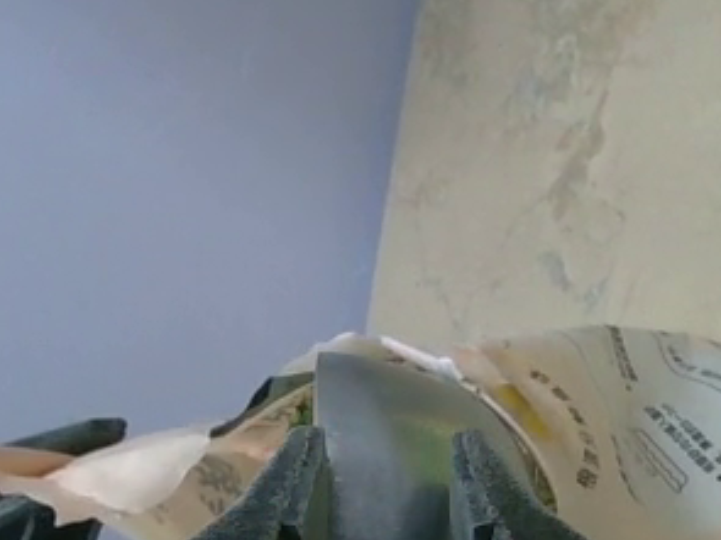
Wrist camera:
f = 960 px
Query: For my depth test, please say which of the surface at 424,328 and the surface at 358,494 is the farther object.
Result: the surface at 424,328
Query: How much distance separates the camera from the surface at 228,157?
Result: 0.781 m
Query: The surface at 424,328 is how far from the surface at 174,287?
Result: 0.218 m
